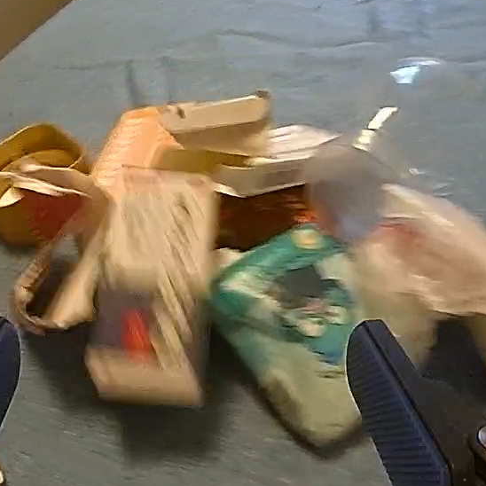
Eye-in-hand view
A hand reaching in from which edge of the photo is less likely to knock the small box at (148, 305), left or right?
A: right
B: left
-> A
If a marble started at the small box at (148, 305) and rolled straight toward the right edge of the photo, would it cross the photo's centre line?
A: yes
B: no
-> A
